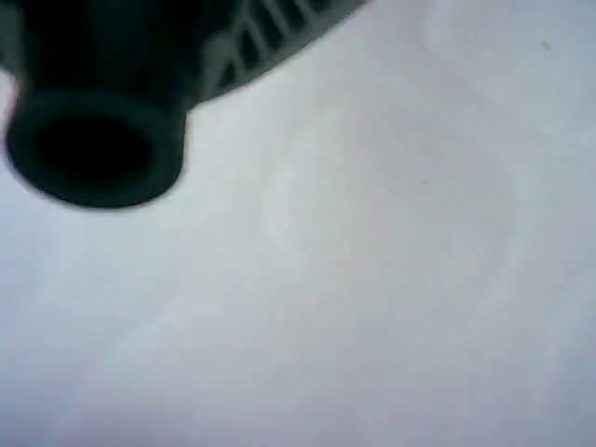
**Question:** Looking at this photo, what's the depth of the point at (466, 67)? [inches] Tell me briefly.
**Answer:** From the lens, the point at (466, 67) is about 6.7 inches away.

